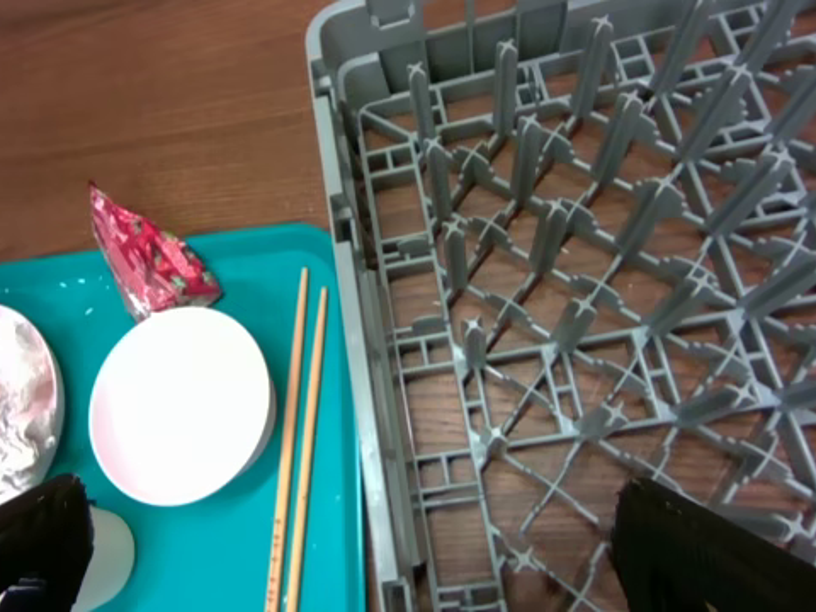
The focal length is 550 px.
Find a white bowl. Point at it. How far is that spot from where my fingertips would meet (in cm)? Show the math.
Where the fingertips would meet: pixel (349, 506), depth ≈ 9.5 cm
White bowl: pixel (182, 402), depth ≈ 37.4 cm
Ahead = object depth - fingertip depth = 37.4 - 9.5 = 27.9 cm
Right of the fingertips ≈ -11.3 cm
Down from the fingertips ≈ 3.2 cm
Total distance = √(ahead² + right² + down²) = √(27.9² + (-11.3)² + 3.2²) = 30.3 cm
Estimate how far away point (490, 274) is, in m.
0.366
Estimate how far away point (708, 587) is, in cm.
7.1
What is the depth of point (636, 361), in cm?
31.5
